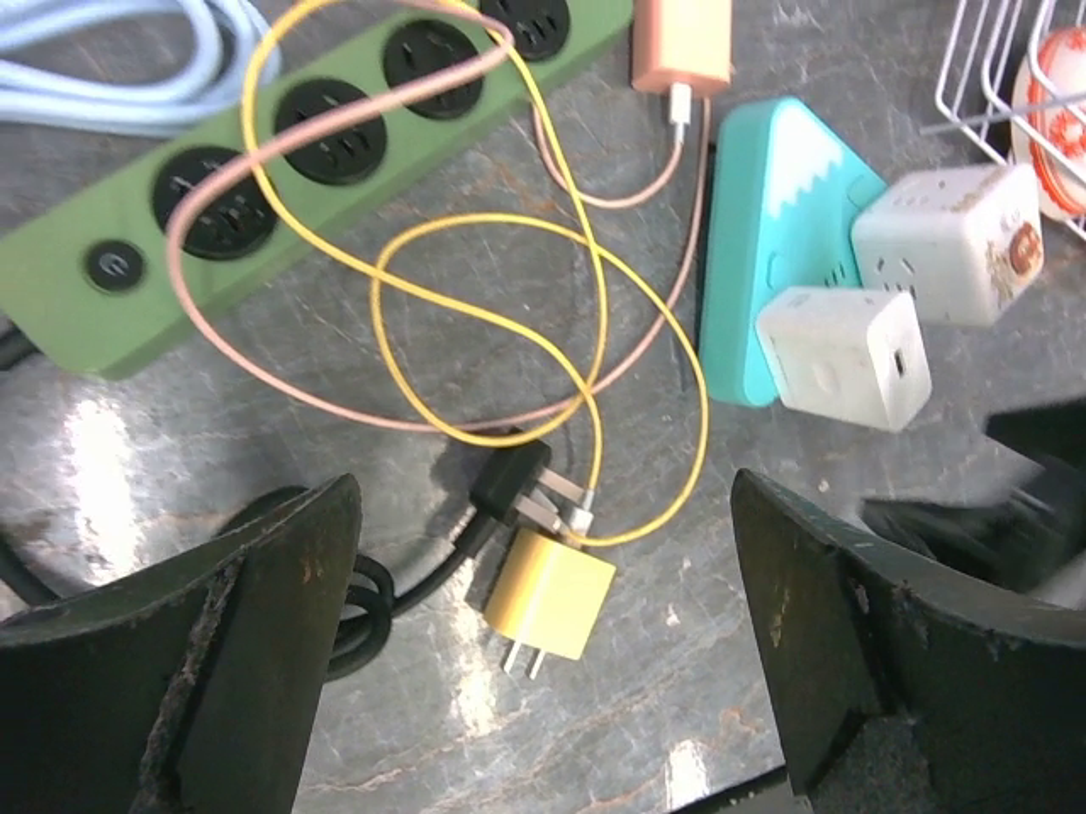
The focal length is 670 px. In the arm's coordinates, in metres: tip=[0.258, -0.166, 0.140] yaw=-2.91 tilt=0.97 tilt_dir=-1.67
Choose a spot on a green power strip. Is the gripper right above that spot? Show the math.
Green power strip: at (99, 331)
Going straight down, the gripper lands at: (410, 460)
Offset right in the picture ≈ -0.101 m
Offset up in the picture ≈ 0.043 m
Picture right, in the arm's axes = (cos(yaw), sin(yaw)) = (cos(-2.91), sin(-2.91)) = (-0.973, -0.230)
Picture up, in the arm's axes = (-sin(yaw), cos(yaw)) = (0.230, -0.973)
Move = offset right · picture right + offset up · picture up = -0.101 · (-0.973, -0.230) + 0.043 · (0.230, -0.973) = (0.108, -0.019) m
Goal = tip + move = (0.258, -0.166) + (0.108, -0.019) = (0.366, -0.185) m
Distance to move = √(0.108² + (-0.019)²) = 0.110 m
Lined up (within 0.02 m)? 0.110 ≥ 0.02, so no
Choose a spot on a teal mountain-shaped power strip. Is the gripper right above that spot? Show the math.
Teal mountain-shaped power strip: at (793, 187)
Going straight down, the gripper lands at: (410, 460)
Offset right in the picture ≈ 0.158 m
Offset up in the picture ≈ 0.117 m
Picture right, in the arm's axes = (cos(yaw), sin(yaw)) = (cos(-2.91), sin(-2.91)) = (-0.973, -0.230)
Picture up, in the arm's axes = (-sin(yaw), cos(yaw)) = (0.230, -0.973)
Move = offset right · picture right + offset up · picture up = 0.158 · (-0.973, -0.230) + 0.117 · (0.230, -0.973) = (-0.127, -0.150) m
Goal = tip + move = (0.258, -0.166) + (-0.127, -0.150) = (0.131, -0.316) m
Distance to move = √((-0.127)² + (-0.150)²) = 0.197 m
Lined up (within 0.02 m)? 0.197 ≥ 0.02, so no
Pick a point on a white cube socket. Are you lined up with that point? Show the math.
White cube socket: at (842, 348)
Going straight down, the gripper lands at: (410, 460)
Offset right in the picture ≈ 0.154 m
Offset up in the picture ≈ 0.043 m
Picture right, in the arm's axes = (cos(yaw), sin(yaw)) = (cos(-2.91), sin(-2.91)) = (-0.973, -0.230)
Picture up, in the arm's axes = (-sin(yaw), cos(yaw)) = (0.230, -0.973)
Move = offset right · picture right + offset up · picture up = 0.154 · (-0.973, -0.230) + 0.043 · (0.230, -0.973) = (-0.140, -0.077) m
Goal = tip + move = (0.258, -0.166) + (-0.140, -0.077) = (0.118, -0.243) m
Distance to move = √((-0.140)² + (-0.077)²) = 0.160 m
Lined up (within 0.02 m)? 0.160 ≥ 0.02, so no
